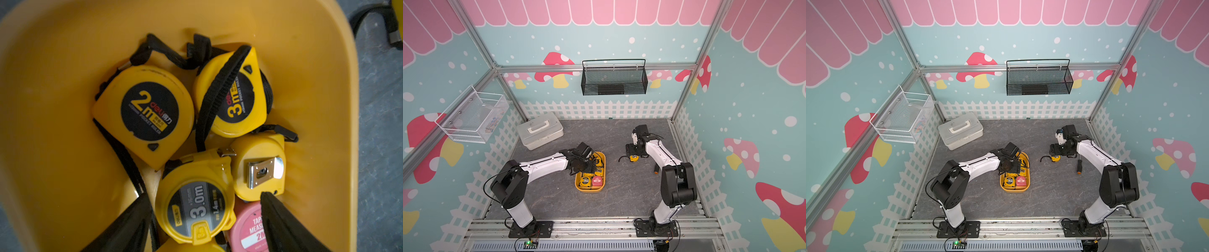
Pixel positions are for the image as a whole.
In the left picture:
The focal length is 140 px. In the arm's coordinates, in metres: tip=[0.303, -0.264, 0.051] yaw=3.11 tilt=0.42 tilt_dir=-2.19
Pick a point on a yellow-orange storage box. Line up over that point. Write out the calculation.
Yellow-orange storage box: pixel (65, 87)
Going straight down, the gripper lands at: (203, 200)
Offset right in the image ≈ -0.069 m
Offset up in the image ≈ 0.069 m
Image right, in the arm's axes = (cos(yaw), sin(yaw)) = (cos(3.11), sin(3.11)) = (-1.000, 0.032)
Image up, in the arm's axes = (-sin(yaw), cos(yaw)) = (-0.032, -1.000)
Move = offset right × image right + offset up × image up = -0.069 × (-1.000, 0.032) + 0.069 × (-0.032, -1.000) = (0.067, -0.071) m
New position = tip + move = (0.303, -0.264) + (0.067, -0.071) = (0.370, -0.335) m
Distance to move = √(0.067² + (-0.071)²) = 0.098 m
Lined up to begin with (within 0.02 m)? 0.098 ≥ 0.02, so no
